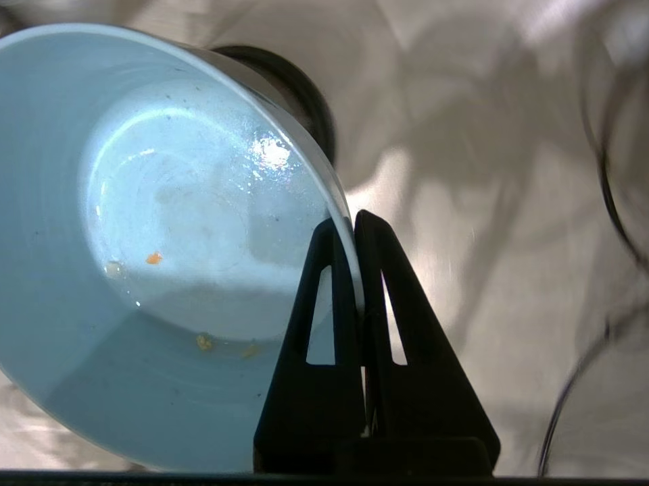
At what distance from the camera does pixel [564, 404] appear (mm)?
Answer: About 505 millimeters.
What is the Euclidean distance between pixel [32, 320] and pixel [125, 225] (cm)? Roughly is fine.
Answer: Around 4 centimeters, point to point.
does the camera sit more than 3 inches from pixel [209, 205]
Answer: Yes.
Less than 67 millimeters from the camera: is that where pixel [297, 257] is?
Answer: No.
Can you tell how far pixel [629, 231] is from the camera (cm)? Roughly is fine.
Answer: Looks like 45 centimeters.
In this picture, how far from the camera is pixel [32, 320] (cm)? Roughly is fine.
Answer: Estimated at 14 centimeters.
